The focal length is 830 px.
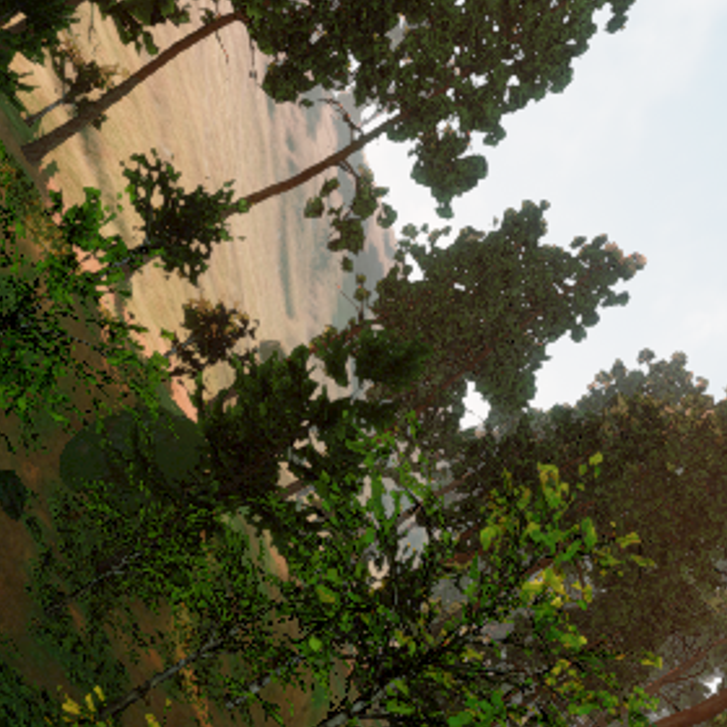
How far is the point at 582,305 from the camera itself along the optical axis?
192 ft

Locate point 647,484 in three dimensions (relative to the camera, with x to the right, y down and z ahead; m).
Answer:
(19.89, 9.00, 59.02)

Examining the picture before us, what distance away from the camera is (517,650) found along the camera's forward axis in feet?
180

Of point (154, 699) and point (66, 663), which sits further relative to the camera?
point (154, 699)

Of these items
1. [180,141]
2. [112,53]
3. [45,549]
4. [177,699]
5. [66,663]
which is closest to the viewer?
[66,663]

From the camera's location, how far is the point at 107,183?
51.0 meters

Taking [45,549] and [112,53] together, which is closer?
[45,549]

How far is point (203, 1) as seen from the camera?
3427 inches

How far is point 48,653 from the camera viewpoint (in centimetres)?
2078

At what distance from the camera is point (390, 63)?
142 feet

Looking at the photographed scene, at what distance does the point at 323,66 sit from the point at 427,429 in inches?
914

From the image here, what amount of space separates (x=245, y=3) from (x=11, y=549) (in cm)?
2343

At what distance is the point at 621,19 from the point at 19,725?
44.8m

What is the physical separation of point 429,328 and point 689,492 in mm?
20418

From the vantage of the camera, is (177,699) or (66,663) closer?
(66,663)

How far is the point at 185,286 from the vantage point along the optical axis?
60.5 meters

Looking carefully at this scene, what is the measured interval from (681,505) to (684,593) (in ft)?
28.6

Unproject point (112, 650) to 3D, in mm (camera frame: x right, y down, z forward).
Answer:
(-8016, 9200, 24845)

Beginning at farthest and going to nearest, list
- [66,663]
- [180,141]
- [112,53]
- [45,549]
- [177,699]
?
[180,141]
[112,53]
[177,699]
[45,549]
[66,663]

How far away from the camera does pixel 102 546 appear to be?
30218mm

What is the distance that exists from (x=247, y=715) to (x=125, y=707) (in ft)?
50.4

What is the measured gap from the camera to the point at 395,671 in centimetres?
1928

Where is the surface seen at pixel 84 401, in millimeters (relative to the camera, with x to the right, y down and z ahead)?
(-10895, 1684, 32024)
